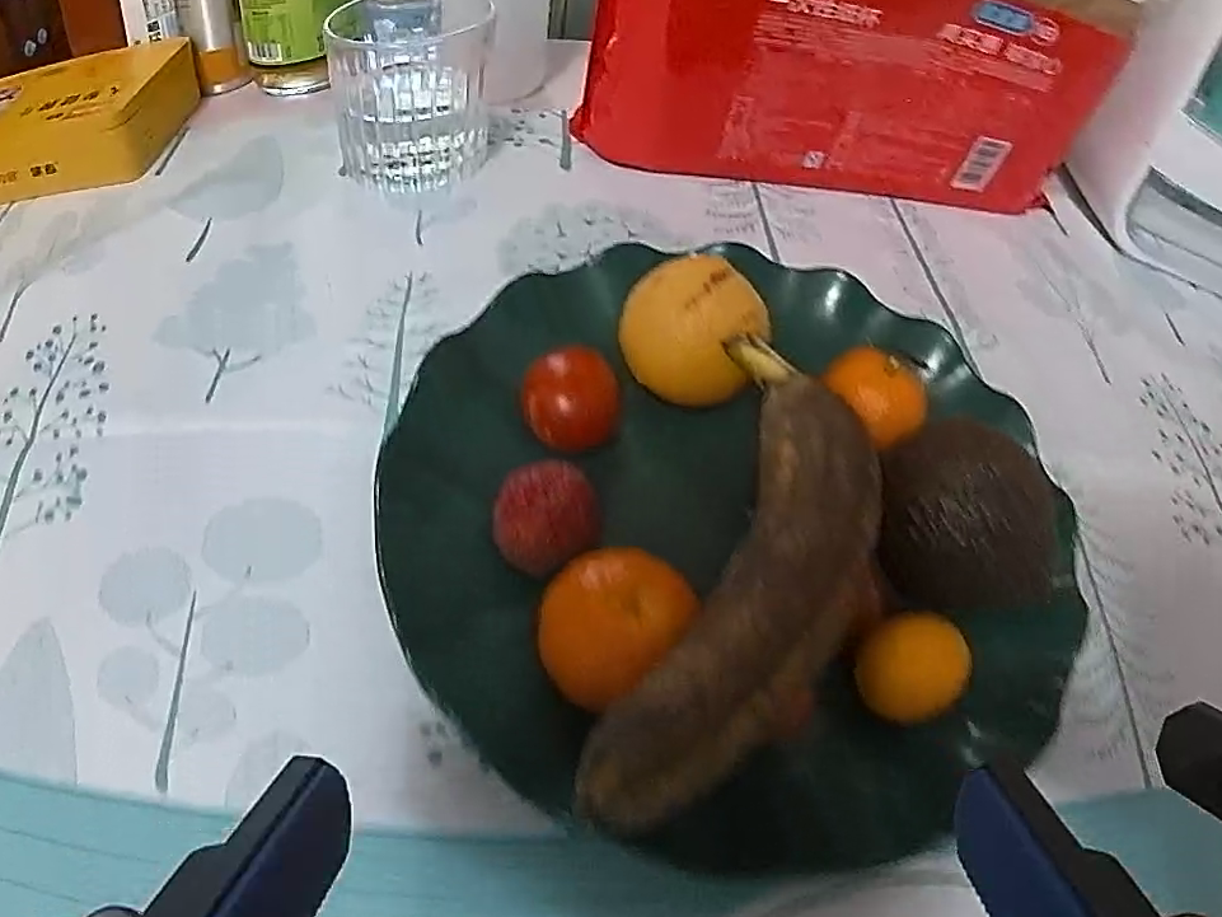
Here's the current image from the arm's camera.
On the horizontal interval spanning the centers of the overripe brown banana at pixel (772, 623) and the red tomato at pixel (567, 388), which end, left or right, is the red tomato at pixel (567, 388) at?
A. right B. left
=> B
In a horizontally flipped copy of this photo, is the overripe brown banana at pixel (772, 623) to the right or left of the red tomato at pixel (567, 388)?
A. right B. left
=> B
